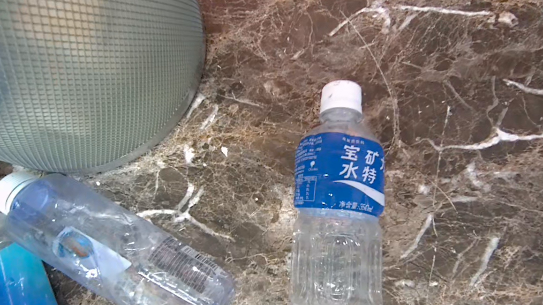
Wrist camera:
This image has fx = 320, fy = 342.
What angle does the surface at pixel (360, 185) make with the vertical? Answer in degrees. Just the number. 69
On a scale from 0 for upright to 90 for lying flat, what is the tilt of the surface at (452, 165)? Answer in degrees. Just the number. 90
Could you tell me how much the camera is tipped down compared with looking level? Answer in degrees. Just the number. 75
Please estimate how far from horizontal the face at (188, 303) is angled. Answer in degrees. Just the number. 6
